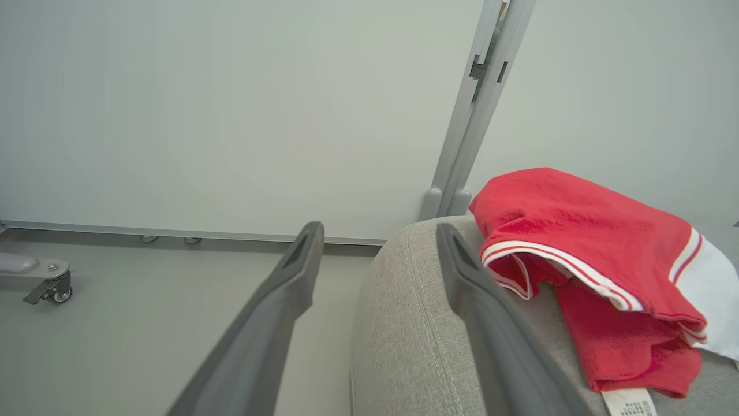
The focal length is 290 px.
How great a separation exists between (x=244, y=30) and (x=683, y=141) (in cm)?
93.2

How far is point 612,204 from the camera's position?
21.2 cm

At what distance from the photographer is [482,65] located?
49.1cm

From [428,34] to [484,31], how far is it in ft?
0.318

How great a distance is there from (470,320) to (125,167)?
682mm

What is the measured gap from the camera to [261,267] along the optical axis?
0.674 m

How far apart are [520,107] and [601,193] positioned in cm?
37.2

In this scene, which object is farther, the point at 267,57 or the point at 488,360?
the point at 267,57

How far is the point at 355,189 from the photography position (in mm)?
608

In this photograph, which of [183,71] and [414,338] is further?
[183,71]

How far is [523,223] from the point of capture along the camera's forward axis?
0.711 feet

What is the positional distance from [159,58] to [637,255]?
2.061ft

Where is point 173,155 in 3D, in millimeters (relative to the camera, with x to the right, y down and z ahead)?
(-369, -100, 528)

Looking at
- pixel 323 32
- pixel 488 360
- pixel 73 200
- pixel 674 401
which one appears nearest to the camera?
pixel 488 360

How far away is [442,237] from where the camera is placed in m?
0.101

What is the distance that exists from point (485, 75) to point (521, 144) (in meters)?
0.169

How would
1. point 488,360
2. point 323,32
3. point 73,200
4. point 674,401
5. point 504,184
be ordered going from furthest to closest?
point 73,200 → point 323,32 → point 504,184 → point 674,401 → point 488,360

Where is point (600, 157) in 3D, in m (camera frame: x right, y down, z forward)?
(0.515, -0.112, 0.611)

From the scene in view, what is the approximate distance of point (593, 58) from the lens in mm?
491

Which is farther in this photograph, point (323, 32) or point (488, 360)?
point (323, 32)

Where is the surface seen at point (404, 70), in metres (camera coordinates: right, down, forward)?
(0.062, -0.236, 0.484)

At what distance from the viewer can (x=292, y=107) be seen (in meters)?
0.499

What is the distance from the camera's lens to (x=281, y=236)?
663 mm
